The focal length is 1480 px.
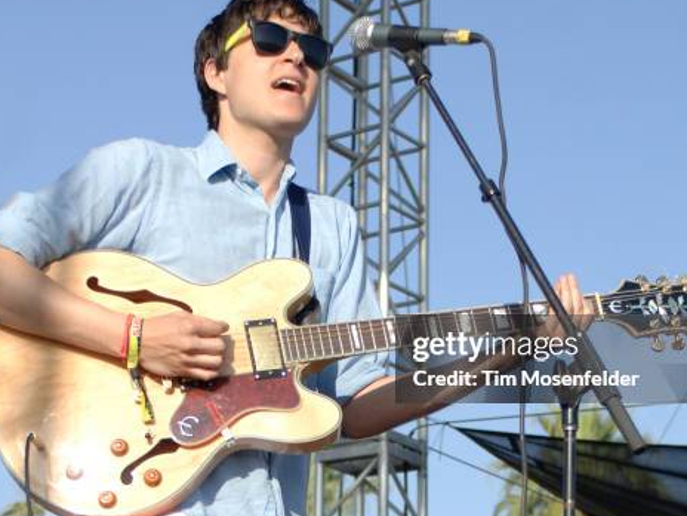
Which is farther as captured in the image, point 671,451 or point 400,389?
point 671,451

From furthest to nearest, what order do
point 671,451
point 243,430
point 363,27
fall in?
1. point 671,451
2. point 363,27
3. point 243,430

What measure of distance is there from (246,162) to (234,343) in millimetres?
556

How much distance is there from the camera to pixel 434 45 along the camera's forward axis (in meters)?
4.23

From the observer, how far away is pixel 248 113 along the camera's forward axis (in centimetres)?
409

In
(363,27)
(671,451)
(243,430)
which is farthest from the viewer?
(671,451)

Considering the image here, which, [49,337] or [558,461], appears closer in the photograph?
[49,337]

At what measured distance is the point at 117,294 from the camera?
384 centimetres

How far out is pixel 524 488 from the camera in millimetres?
3793

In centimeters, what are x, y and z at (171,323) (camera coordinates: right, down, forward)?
(-43, 16, 369)

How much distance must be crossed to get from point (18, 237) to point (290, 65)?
0.92 m

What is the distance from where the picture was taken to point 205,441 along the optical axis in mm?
3617

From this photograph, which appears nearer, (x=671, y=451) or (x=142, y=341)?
(x=142, y=341)

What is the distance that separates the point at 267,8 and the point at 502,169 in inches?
34.2

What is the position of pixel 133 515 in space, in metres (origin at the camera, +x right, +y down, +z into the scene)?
(-0.49, 0.61, 3.49)

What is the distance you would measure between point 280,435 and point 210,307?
42cm

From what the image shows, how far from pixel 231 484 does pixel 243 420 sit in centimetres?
16

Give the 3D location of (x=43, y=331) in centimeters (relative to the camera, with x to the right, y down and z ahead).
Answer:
(-75, 18, 372)

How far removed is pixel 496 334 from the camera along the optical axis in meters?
4.19

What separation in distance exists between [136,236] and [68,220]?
203 millimetres

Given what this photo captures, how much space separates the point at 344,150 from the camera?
12441 mm

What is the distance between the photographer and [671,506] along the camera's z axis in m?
7.27

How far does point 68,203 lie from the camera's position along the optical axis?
12.5 ft
